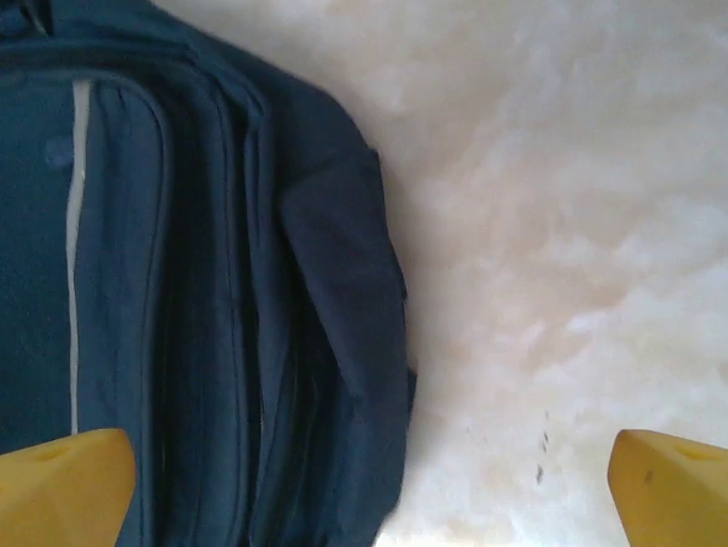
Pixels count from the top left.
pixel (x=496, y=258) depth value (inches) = 8
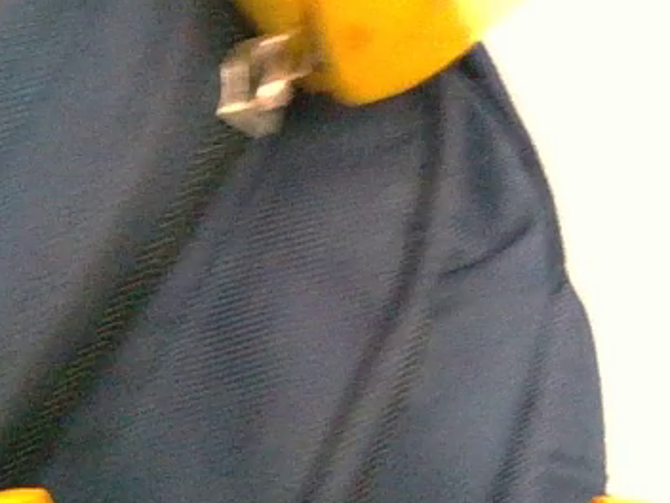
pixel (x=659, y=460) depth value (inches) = 8
